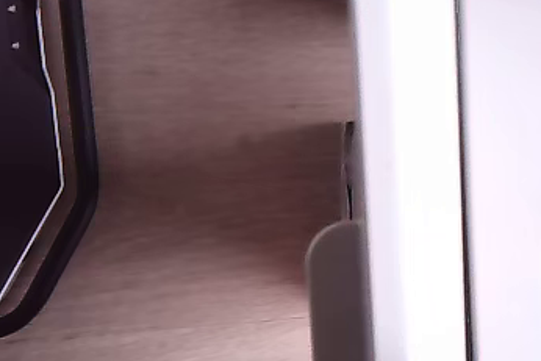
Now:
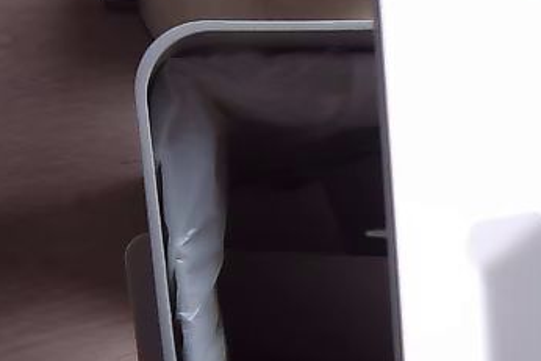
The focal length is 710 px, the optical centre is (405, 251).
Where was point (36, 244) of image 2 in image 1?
[190, 186]
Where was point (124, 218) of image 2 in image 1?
[283, 168]
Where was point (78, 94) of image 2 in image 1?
[252, 23]
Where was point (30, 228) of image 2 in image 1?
[185, 168]
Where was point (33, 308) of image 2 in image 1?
[179, 255]
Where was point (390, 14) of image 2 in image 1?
moved
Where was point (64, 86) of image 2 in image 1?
[238, 13]
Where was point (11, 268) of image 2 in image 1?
[162, 208]
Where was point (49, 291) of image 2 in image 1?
[197, 239]
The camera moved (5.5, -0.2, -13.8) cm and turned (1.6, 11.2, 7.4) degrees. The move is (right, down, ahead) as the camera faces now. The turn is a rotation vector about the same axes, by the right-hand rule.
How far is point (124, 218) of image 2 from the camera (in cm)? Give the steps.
Same point in image 1: (283, 168)
Lens distortion: small
Without the rotation = (283, 168) rotated by (-1.6, -11.2, -7.4) degrees = (125, 210)
Disparity in y = 210 - 218 = -8 px, too small to triangulate
Estimated depth: about 87.0 cm
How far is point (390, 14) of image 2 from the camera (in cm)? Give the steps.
Same point in image 1: it moved, so can't triangulate
Estimated depth: about 11.0 cm
